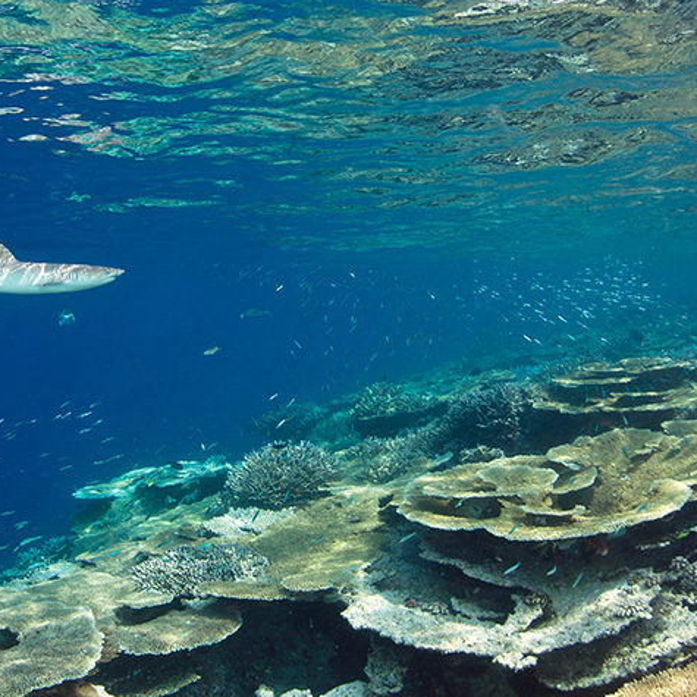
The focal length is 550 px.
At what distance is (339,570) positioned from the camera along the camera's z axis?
6.27 m

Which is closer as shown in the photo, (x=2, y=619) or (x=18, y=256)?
(x=2, y=619)

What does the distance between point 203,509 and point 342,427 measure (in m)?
8.49

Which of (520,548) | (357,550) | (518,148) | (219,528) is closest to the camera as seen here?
(520,548)

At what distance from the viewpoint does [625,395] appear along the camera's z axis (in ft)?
34.7

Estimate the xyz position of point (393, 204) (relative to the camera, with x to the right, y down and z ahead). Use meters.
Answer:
(2.65, -8.54, 32.69)

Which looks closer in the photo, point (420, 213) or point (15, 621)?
point (15, 621)

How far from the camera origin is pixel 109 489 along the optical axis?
1443 cm

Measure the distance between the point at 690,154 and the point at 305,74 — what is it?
19.3 metres

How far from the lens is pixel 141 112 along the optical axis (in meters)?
17.6

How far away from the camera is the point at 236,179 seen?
25.6m

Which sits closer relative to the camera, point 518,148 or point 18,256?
point 518,148

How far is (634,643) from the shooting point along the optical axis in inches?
179

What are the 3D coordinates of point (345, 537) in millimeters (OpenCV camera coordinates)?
(-51, 2607, 7501)

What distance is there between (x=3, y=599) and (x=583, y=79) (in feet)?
63.3

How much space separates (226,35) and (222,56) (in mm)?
976

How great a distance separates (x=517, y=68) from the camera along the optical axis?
16217 millimetres

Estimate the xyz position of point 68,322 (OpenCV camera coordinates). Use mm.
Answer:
(-9558, -898, 18027)

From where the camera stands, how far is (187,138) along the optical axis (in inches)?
797

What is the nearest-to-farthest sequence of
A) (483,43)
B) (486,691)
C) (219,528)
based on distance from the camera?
(486,691), (219,528), (483,43)

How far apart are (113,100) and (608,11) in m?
14.0

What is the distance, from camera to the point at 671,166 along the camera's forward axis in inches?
1080

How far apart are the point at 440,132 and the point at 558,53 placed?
596 centimetres
